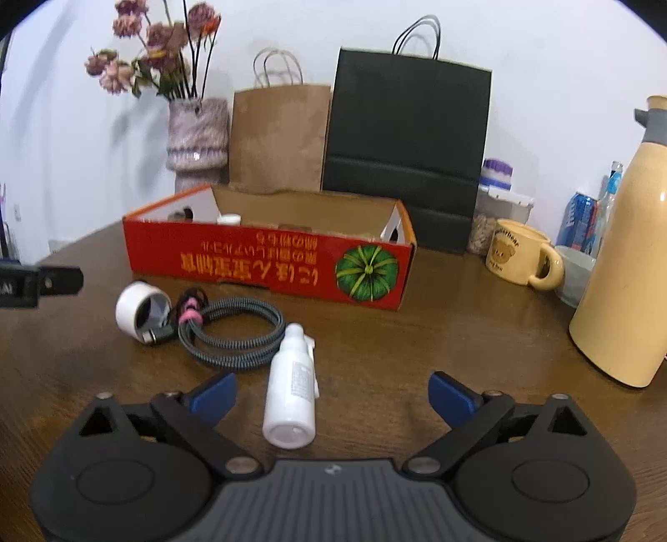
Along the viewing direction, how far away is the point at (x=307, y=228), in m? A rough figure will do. 0.52
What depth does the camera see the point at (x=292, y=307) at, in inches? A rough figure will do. 12
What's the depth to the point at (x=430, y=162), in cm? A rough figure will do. 45
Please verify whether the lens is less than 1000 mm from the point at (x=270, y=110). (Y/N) Y
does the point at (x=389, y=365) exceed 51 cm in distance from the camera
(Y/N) N
